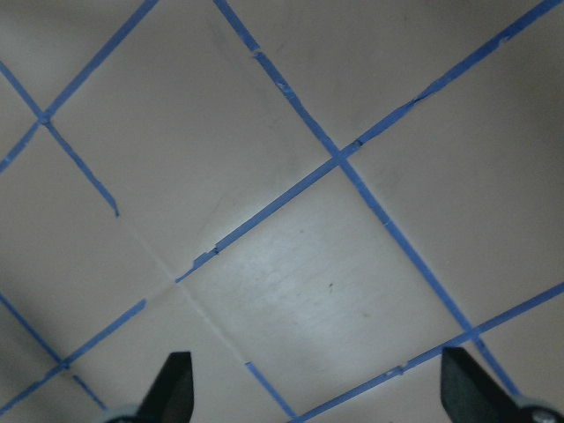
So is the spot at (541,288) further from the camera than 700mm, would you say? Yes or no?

No.

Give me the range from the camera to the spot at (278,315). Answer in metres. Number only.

0.485

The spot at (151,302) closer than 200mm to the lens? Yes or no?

No.

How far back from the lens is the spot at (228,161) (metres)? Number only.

0.441

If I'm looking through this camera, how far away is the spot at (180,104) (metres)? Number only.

0.433

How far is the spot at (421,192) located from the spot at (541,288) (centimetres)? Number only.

15.8

